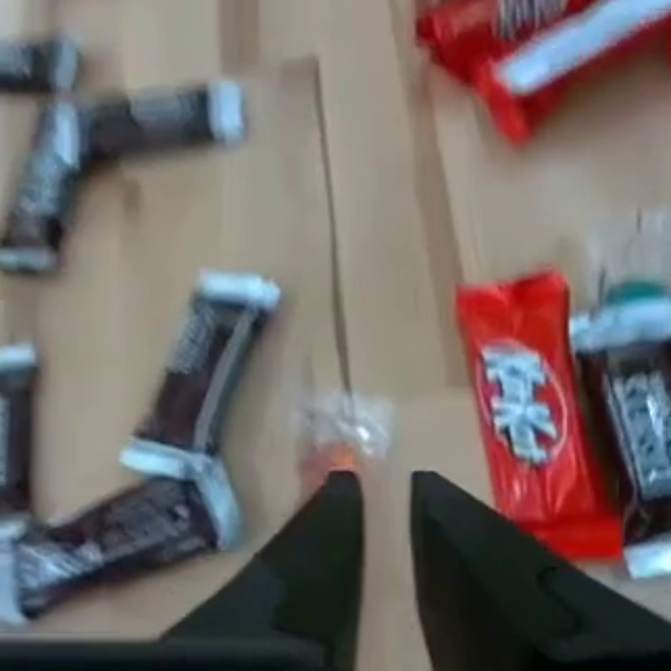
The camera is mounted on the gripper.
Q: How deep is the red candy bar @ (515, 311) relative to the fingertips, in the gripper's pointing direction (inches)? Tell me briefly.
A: Something like 4.5 in.
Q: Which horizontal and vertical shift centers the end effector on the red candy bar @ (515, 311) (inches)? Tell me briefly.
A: Slide 2.0 in right and 0.1 in up.
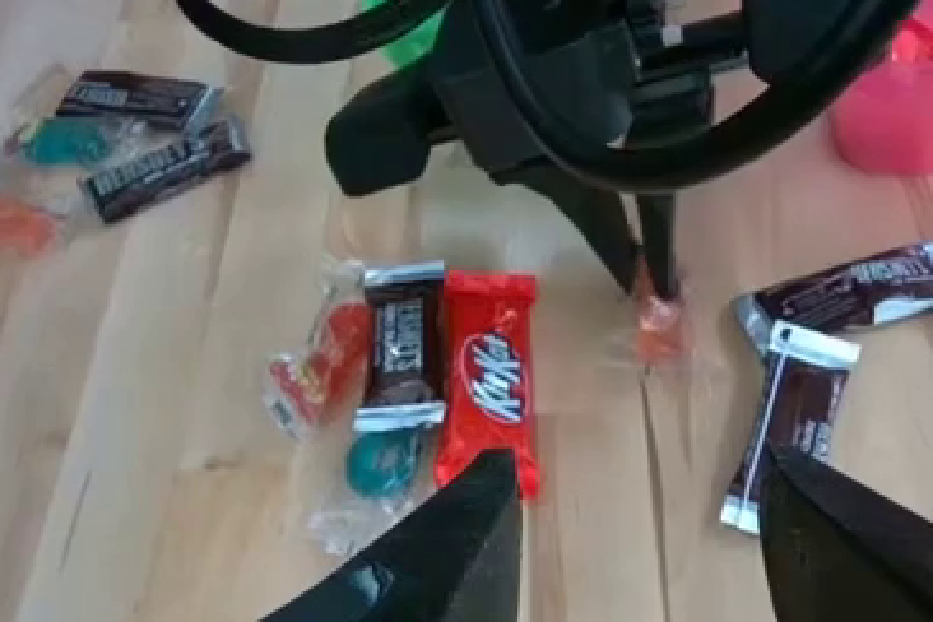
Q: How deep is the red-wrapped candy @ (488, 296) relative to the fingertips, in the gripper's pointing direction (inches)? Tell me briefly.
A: Something like 8.5 in.
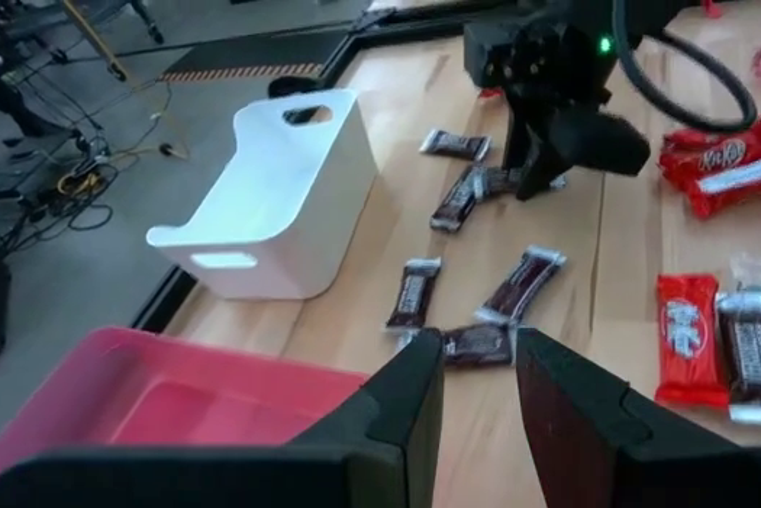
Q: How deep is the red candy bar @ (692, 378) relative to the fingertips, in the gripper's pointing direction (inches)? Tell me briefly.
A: Something like 5.1 in.
